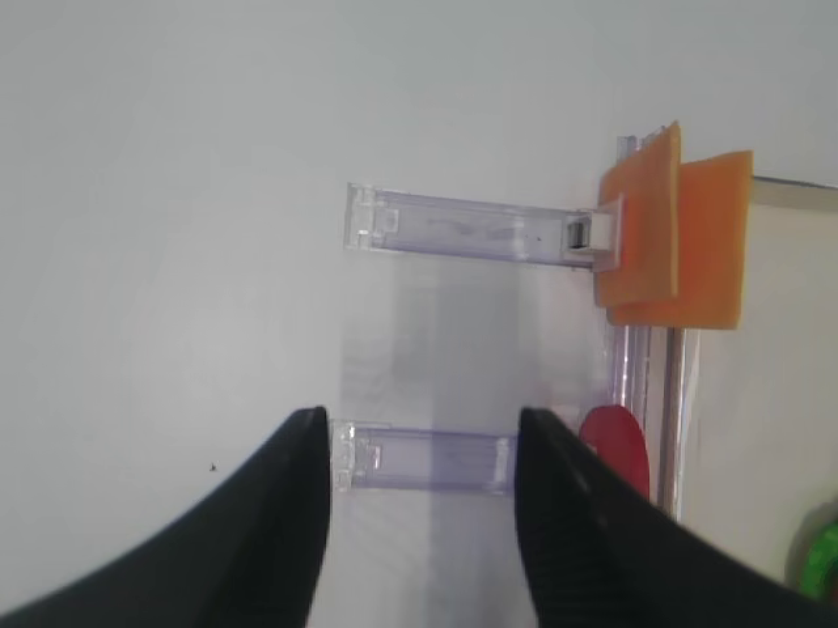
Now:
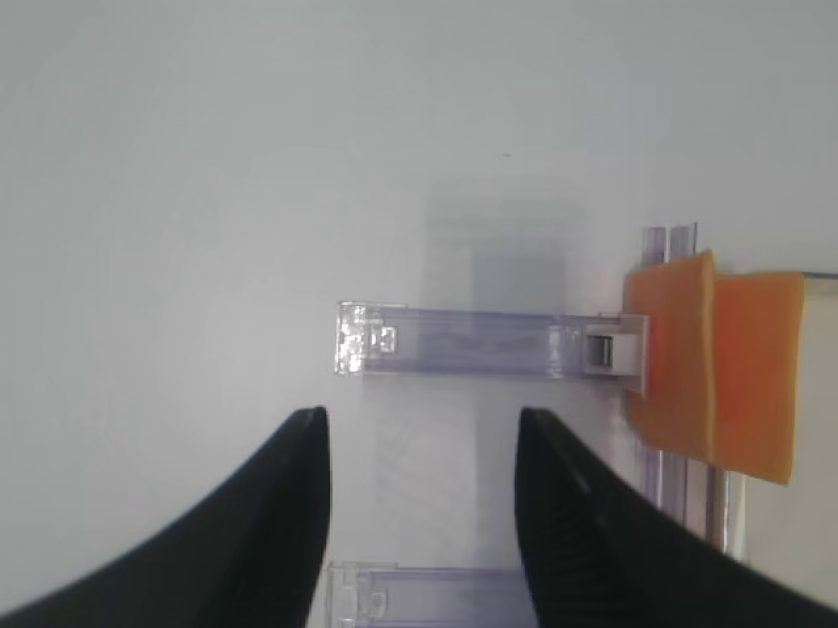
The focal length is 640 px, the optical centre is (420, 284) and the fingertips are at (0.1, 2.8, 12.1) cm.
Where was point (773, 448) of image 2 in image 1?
[724, 303]
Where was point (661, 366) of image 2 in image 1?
[632, 241]
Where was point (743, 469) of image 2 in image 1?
[698, 324]
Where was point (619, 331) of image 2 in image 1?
[596, 216]
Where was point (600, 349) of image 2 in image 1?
[578, 234]
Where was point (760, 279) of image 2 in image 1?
[716, 161]
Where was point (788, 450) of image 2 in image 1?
[737, 302]
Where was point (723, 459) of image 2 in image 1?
[681, 319]
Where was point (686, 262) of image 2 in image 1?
[657, 140]
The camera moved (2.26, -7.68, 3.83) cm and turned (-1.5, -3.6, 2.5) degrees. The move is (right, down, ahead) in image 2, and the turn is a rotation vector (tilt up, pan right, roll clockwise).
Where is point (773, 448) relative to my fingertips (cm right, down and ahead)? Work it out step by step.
Match in image 1: (724, 303)
Lens distortion: small
With the camera's turn undone = (724, 303) rotated by (1.5, 3.6, -2.5) degrees = (775, 272)
Parallax in y = 272 - 448 = -176 px
Pixels from centre = 272 - 284 = -12 px
Depth = (focal length * move down - pixels from centre * move ahead) / parallax = (640 * (-7.68) - (-12) * 3.83) / (-176) = (-4915.2 - (-45.96)) / (-176) = -4869.24 / (-176) = 27.7 cm
Right of the camera ≈ 15.1 cm
Down from the camera ≈ 7.0 cm
Offset = (right, down, depth) - fingertips = (15.1, 7.0, 27.7) - (0.1, 2.8, 12.1) = (15.0, 4.2, 15.6) cm
Between the fingers? no
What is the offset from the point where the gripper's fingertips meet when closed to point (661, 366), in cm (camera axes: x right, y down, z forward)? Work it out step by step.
Match in image 1: (632, 241)
Lens distortion: small
With the camera's turn undone = (632, 241) rotated by (1.5, 3.6, -2.5) degrees = (676, 213)
Parallax in y = 213 - 366 = -153 px
Pixels from centre = 213 - 284 = -71 px
Depth = (focal length * move down - pixels from centre * move ahead) / parallax = (640 * (-7.68) - (-71) * 3.83) / (-153) = (-4915.2 - (-271.93)) / (-153) = -4643.27 / (-153) = 30.3 cm
Right of the camera = (x - centre x) * depth / focal length = (661 - 420) * 30.3 / 640 = 11.4 cm
Down from the camera = (y - centre y) * depth / focal length = (366 - 284) * 30.3 / 640 = 3.9 cm
Offset = (right, down, depth) - fingertips = (11.4, 3.9, 30.3) - (0.1, 2.8, 12.1) = (11.3, 1.1, 18.2) cm
Between the fingers? no
